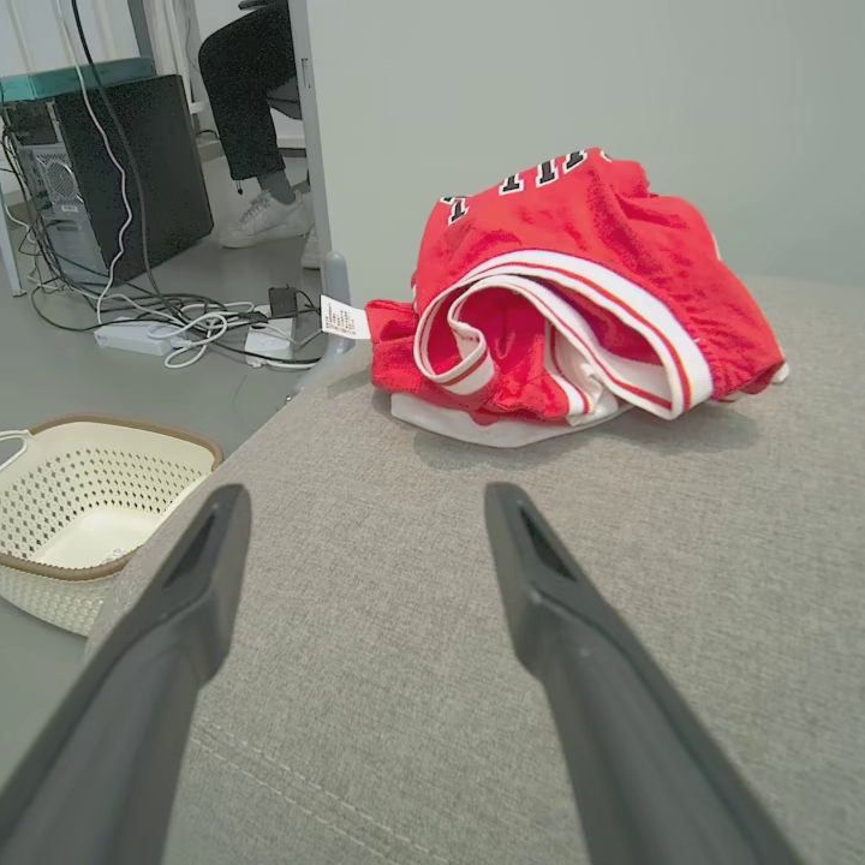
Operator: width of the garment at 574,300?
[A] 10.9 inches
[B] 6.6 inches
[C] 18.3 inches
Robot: B
